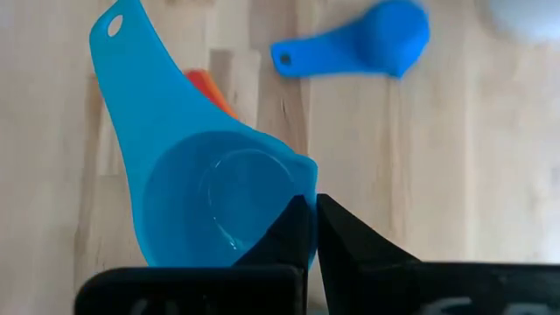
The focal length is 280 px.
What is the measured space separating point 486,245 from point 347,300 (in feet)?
0.755

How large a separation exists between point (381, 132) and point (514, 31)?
0.150 meters

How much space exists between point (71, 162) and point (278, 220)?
23.8 centimetres

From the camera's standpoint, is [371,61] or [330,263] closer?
[330,263]

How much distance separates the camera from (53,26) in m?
0.249

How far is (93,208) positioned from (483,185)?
0.326 meters

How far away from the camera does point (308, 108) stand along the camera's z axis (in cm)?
24.2

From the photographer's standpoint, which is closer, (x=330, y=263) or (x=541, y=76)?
(x=330, y=263)

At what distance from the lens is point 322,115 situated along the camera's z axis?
24.2 cm

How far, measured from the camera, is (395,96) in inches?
9.58

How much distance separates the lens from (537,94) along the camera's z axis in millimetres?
243

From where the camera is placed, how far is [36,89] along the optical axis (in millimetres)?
243

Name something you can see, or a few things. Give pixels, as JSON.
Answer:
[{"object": "blue cup", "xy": [211, 197]}]

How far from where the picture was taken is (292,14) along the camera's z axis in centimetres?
25.0

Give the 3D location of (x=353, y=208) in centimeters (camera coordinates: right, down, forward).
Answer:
(5.6, 4.1, 23.4)

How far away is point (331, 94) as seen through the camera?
24.4 cm

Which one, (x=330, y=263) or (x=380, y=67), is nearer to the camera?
(x=330, y=263)

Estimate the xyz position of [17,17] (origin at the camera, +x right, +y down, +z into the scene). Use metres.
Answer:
(-0.236, -0.124, 0.249)
